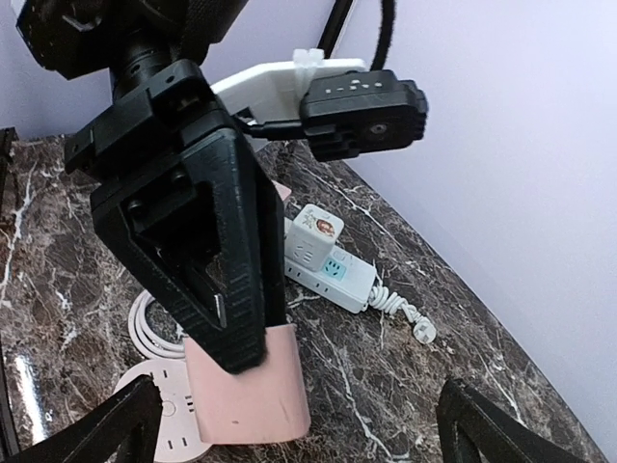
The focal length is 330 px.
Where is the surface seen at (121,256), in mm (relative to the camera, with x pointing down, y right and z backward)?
(9, -65, -109)

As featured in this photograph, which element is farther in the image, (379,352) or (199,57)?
(379,352)

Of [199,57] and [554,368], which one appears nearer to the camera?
[199,57]

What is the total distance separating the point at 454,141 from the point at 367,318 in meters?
0.388

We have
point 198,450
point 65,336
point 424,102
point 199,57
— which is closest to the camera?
point 424,102

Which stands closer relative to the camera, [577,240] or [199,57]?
[199,57]

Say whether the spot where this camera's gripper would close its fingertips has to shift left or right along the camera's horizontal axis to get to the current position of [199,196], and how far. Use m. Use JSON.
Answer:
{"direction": "left", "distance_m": 0.036}

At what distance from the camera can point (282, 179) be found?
625 millimetres

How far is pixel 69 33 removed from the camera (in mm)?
130

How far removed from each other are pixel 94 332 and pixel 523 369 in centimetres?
64.9

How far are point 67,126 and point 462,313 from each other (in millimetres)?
828

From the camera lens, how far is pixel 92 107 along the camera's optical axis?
0.540 meters

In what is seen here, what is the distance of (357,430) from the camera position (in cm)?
31.2

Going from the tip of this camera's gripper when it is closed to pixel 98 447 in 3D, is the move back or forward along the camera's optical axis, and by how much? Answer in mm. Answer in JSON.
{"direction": "back", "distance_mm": 37}

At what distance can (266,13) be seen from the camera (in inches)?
24.91

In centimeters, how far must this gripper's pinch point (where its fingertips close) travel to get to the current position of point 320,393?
27.2

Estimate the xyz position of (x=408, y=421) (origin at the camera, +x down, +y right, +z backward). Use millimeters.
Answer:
(225, 130, -336)

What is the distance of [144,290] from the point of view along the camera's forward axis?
1.132 feet

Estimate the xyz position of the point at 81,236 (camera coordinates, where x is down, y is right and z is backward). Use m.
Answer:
(0.006, -0.285, -0.368)

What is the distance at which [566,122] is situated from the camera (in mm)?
405

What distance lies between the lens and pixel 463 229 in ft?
1.964

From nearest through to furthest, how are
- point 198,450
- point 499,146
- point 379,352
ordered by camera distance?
point 198,450
point 379,352
point 499,146

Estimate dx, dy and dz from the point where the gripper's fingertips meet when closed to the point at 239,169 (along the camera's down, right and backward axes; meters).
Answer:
(-0.073, -0.020, -0.013)

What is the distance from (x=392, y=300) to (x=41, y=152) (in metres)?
0.629

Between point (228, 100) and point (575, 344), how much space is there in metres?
0.668

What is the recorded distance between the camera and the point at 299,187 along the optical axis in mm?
622

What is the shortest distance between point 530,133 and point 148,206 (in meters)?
0.594
